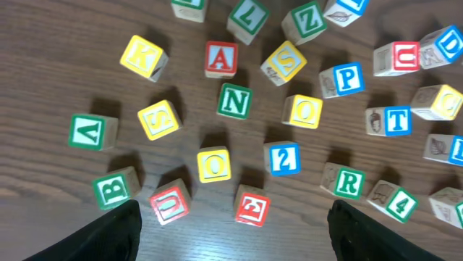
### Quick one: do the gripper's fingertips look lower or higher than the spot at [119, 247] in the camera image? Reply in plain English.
The gripper's fingertips are higher in the camera image.

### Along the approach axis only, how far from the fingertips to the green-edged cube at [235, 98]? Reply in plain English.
It's 145 mm.

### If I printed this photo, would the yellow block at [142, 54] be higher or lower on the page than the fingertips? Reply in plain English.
The yellow block at [142, 54] is higher in the photo.

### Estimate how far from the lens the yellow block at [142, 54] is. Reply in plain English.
216 mm.

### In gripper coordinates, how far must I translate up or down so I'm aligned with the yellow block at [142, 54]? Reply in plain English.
It's 40 mm up in the gripper's frame.

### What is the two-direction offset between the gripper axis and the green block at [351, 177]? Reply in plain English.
Move 122 mm right and 76 mm down.

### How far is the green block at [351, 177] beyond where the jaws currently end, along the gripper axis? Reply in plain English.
125 mm from the fingertips.

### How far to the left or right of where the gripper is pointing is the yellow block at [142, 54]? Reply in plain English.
Around 83 mm left.

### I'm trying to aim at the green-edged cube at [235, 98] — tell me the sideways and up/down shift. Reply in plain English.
3 mm right and 0 mm up, roughly.

